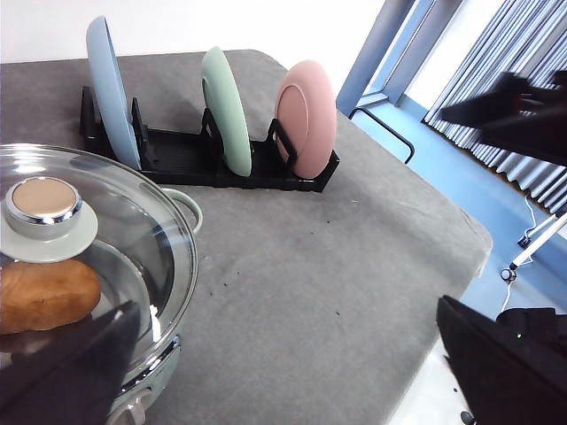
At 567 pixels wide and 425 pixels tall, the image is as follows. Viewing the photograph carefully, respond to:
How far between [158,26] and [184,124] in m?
0.272

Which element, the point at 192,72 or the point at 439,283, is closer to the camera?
the point at 439,283

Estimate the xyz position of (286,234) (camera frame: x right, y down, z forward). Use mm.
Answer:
(-14, 36, 651)

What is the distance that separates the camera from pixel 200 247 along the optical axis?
1.839 ft

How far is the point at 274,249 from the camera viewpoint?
61.6 cm

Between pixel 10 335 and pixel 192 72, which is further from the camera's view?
pixel 192 72

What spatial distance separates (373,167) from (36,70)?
0.683m

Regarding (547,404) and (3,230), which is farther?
(3,230)

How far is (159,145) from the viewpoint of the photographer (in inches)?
26.45

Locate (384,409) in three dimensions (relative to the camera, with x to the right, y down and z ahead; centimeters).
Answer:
(11.0, 24.2, 49.4)

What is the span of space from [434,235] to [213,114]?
50.0 cm

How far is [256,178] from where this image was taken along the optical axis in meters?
0.689

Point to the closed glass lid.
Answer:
(98,240)

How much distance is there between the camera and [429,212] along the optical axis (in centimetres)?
88.4

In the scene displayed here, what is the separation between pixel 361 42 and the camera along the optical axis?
1.677 metres

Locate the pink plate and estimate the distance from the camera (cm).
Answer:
(303, 128), 66.3 cm

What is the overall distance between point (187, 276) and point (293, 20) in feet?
3.514

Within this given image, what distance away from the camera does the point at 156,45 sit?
903 millimetres

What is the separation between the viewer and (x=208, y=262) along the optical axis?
21.54 inches
